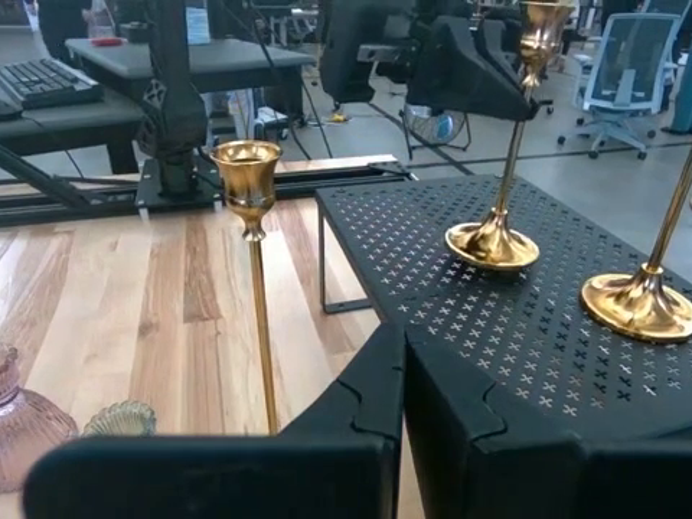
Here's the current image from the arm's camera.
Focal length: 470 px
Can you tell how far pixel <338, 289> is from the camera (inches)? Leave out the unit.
21.1
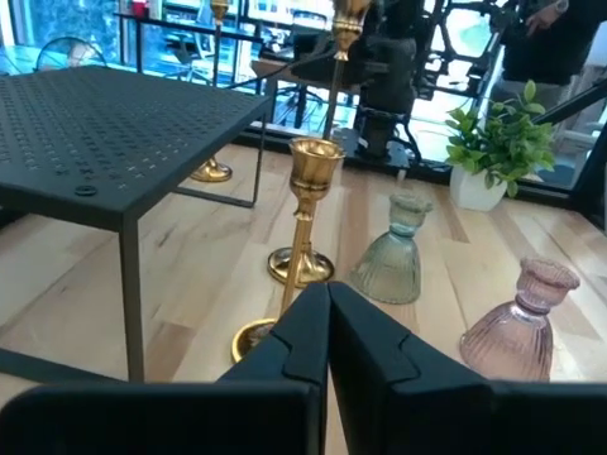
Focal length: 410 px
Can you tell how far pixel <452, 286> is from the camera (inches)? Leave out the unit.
17.4
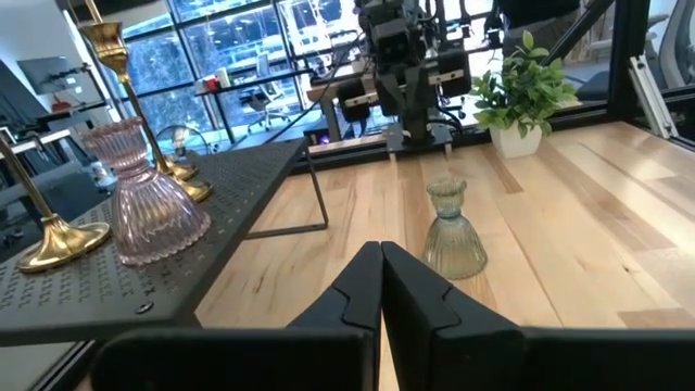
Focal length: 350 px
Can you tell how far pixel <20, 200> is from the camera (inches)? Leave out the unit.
115.3
